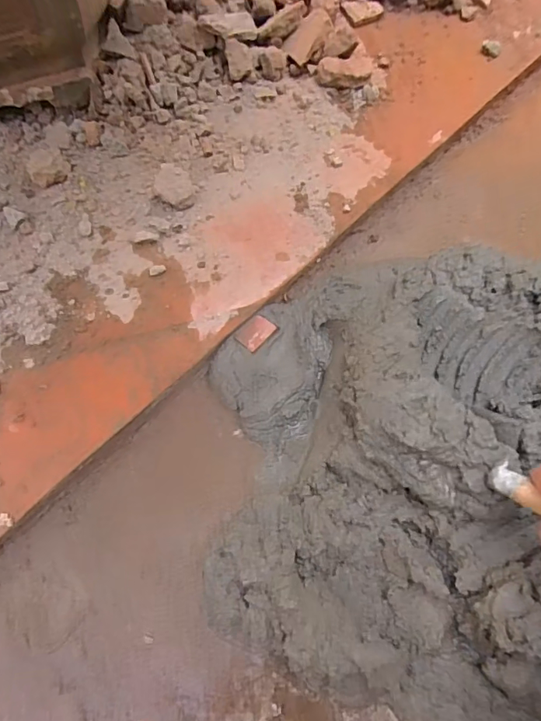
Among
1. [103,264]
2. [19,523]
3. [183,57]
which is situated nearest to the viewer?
[19,523]

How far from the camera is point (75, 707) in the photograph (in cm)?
51.9

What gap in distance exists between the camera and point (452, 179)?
0.89 m

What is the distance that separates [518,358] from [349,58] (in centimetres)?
70.2

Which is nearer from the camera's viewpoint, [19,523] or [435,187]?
[19,523]

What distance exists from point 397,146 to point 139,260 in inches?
19.11

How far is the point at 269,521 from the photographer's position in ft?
1.83

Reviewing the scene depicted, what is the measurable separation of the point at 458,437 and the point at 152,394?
0.36m

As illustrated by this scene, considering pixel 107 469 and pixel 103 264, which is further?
pixel 103 264

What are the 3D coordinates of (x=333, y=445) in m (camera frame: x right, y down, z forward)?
(0.073, 0.099, 0.582)

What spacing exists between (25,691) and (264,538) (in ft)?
0.97

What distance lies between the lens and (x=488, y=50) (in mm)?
986

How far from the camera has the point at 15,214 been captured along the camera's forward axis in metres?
0.81

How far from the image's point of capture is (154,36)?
3.005 feet

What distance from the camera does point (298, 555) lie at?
54.0 centimetres

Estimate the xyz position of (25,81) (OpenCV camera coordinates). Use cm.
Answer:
(-41.2, -46.8, 84.4)

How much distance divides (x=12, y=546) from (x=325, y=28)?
1.03 meters

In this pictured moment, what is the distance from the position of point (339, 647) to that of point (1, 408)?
48.6 centimetres

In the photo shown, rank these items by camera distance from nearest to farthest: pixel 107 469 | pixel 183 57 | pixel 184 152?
1. pixel 107 469
2. pixel 184 152
3. pixel 183 57

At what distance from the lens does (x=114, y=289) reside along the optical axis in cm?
73.0

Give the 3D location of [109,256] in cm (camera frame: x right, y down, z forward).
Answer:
(-24.6, -15.8, 76.6)

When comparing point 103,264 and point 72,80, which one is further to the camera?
point 72,80

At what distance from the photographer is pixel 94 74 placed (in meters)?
0.89
